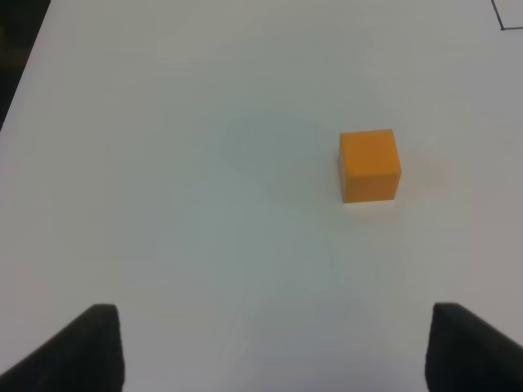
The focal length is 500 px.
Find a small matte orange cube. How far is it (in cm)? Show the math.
Position in the image: (369, 159)
Endpoints: (366, 132), (373, 200)
Size in pixels = √((373 − 366)² + (200 − 132)²) = 68 px
Physical size ≈ 5.3 cm
Depth = focal length × physical size / size in pixels = 500 × 5.3 / 68 = 39.0 cm
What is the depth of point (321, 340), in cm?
34.3
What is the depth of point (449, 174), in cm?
40.1
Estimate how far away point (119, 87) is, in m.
0.481
